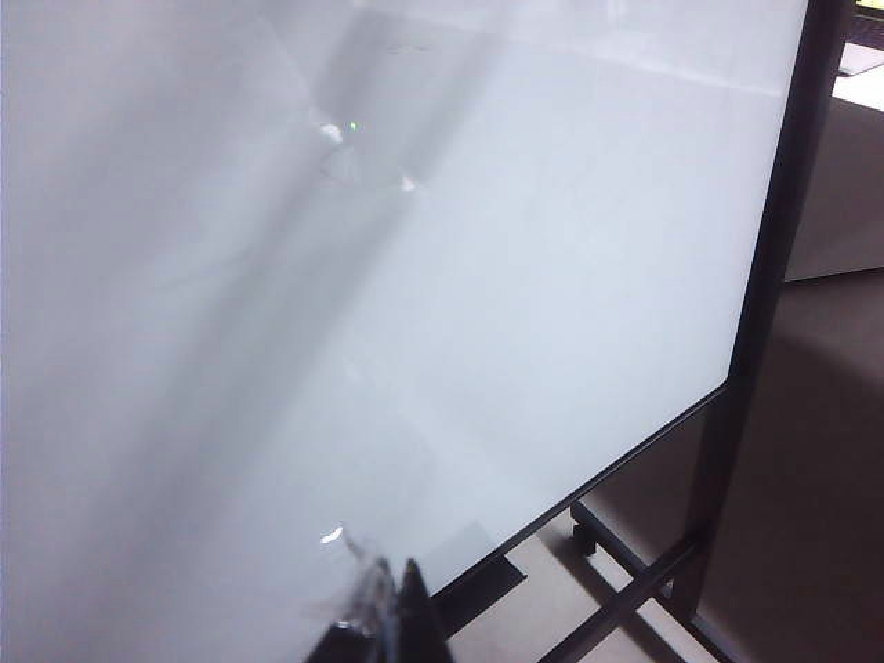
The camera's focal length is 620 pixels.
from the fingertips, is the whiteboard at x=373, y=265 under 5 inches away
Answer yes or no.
No.
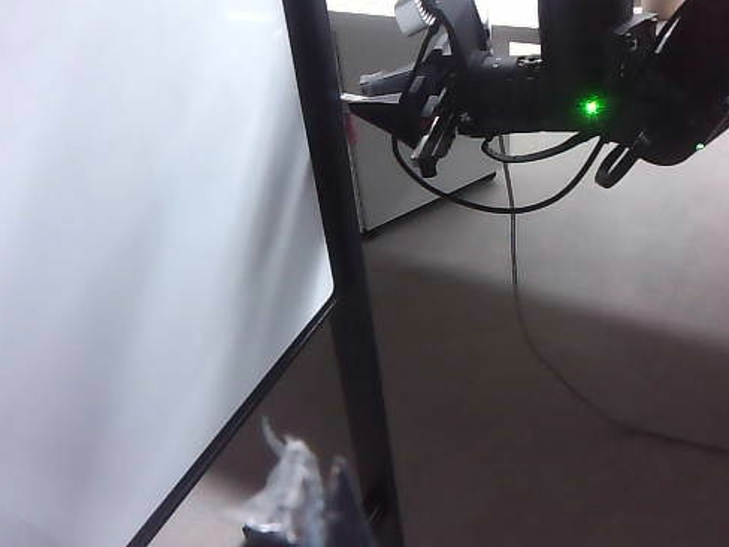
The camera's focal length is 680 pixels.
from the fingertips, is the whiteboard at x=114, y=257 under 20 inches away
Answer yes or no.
Yes.
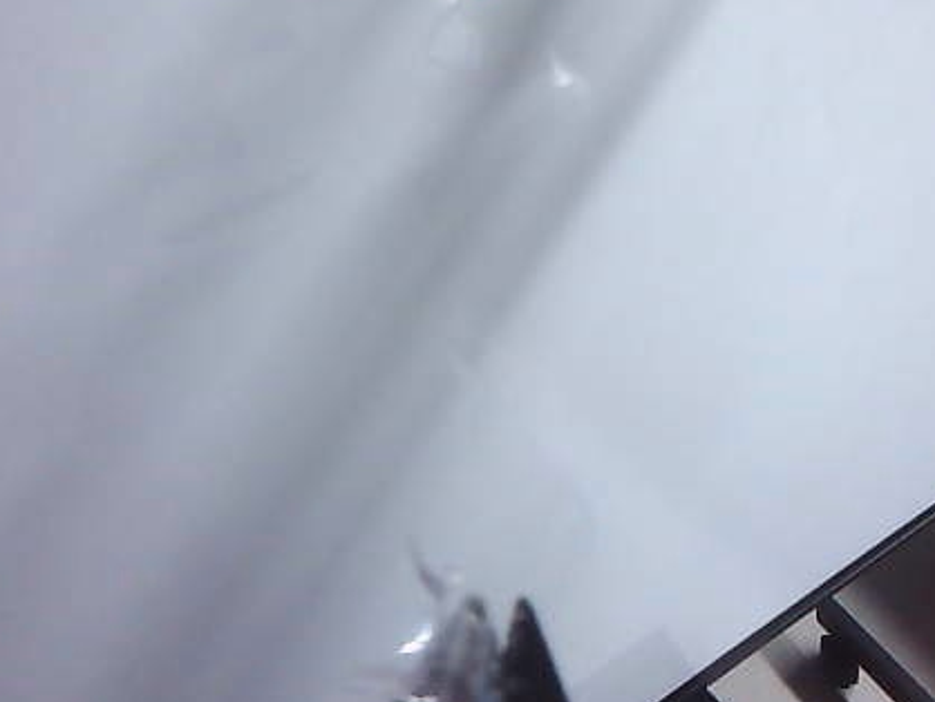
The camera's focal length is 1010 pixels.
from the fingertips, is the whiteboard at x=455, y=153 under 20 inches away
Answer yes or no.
Yes.
